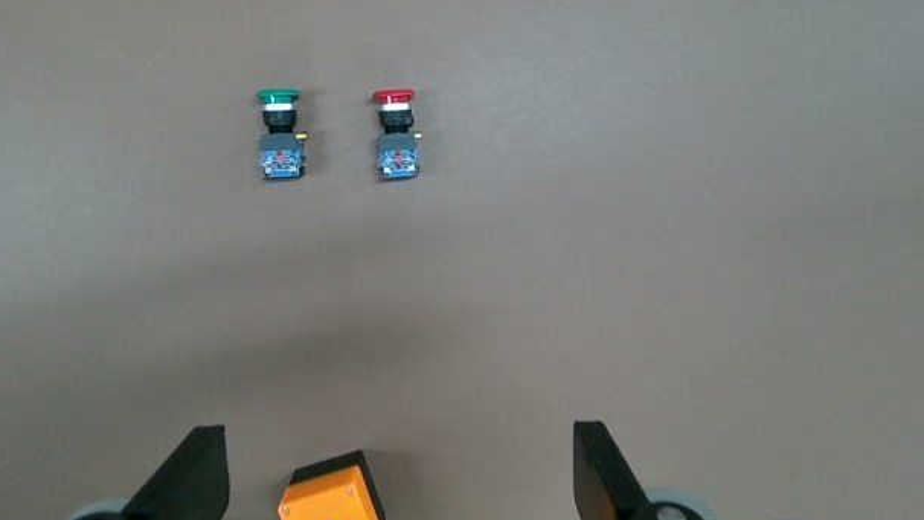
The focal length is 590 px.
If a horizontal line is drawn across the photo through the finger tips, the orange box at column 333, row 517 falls below it.
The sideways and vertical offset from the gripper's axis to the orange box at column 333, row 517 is 8 centimeters to the left and 24 centimeters down.
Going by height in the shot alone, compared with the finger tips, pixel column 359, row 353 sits higher.
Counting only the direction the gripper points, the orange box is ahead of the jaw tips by 33 centimeters.
